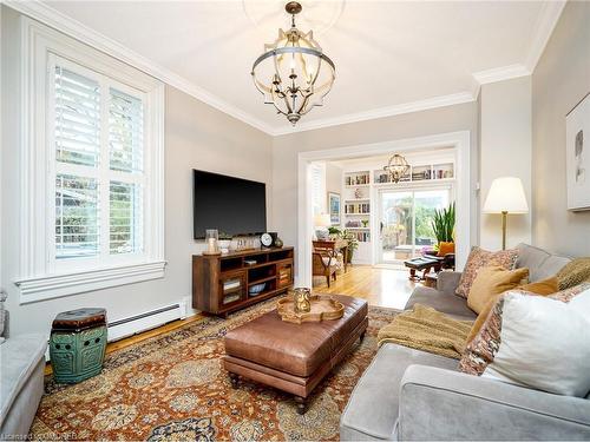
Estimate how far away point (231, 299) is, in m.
3.283
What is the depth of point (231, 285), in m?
3.276
